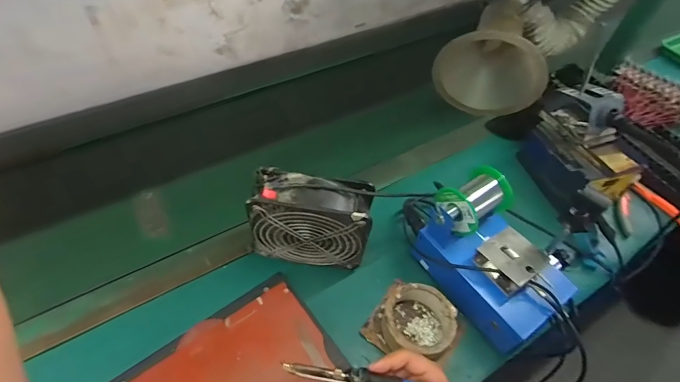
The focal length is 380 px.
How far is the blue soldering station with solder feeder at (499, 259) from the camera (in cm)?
50.6
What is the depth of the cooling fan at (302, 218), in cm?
50.2
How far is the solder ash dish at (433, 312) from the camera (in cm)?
49.4
